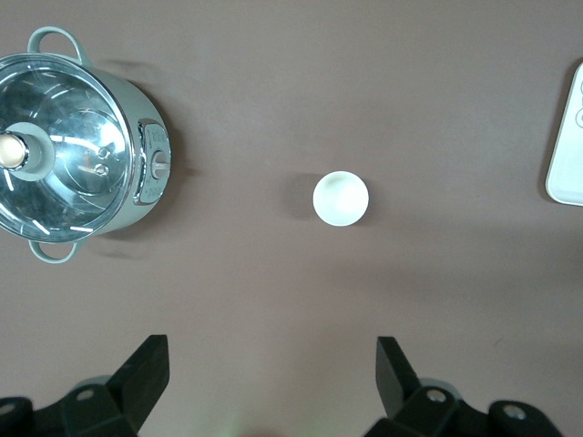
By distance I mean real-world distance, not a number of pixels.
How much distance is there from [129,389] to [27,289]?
676 millimetres

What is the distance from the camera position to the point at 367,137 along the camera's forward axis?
1.820 ft

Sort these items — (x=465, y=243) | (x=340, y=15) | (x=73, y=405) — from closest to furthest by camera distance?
(x=73, y=405)
(x=340, y=15)
(x=465, y=243)

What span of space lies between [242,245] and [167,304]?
0.18 metres

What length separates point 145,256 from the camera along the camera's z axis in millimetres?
611

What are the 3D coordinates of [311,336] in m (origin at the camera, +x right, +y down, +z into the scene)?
(0.029, 0.199, 0.615)

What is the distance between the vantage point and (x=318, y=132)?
0.56 m

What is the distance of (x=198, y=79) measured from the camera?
557 mm

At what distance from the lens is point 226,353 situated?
63.1cm

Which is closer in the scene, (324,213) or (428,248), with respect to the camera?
(324,213)

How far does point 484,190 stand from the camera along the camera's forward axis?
556 millimetres

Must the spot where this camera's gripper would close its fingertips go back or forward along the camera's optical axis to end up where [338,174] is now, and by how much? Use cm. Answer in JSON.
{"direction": "forward", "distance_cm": 32.8}

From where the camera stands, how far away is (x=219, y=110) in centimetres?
56.3

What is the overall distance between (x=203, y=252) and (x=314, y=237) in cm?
19.1

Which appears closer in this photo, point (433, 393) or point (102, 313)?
point (433, 393)

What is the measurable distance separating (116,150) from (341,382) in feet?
1.74

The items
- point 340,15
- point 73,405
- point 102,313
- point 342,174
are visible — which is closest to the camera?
point 73,405

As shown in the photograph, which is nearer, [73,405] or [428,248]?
[73,405]

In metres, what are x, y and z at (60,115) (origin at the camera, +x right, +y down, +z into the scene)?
(-0.337, -0.155, 0.503)

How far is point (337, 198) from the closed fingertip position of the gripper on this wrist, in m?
0.35

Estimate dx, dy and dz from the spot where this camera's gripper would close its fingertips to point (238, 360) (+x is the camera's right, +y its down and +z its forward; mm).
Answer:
(-91, 185, 468)

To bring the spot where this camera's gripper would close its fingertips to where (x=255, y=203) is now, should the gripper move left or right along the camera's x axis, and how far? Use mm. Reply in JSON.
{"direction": "left", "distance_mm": 54}

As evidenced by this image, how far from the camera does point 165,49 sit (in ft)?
1.81

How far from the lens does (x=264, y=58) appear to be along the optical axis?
1.788ft

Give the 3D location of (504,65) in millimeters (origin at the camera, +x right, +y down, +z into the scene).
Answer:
(314, -236, 524)

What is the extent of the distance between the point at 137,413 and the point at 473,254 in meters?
0.57

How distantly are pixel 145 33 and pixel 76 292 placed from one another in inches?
18.13
